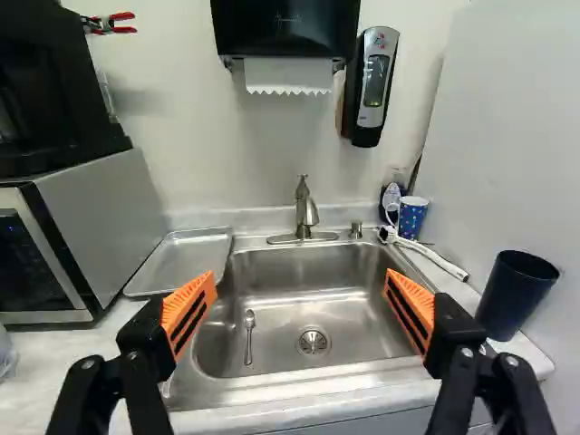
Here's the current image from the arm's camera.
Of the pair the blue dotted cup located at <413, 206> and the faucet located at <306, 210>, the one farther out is the blue dotted cup.
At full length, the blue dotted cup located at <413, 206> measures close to 14.5cm.
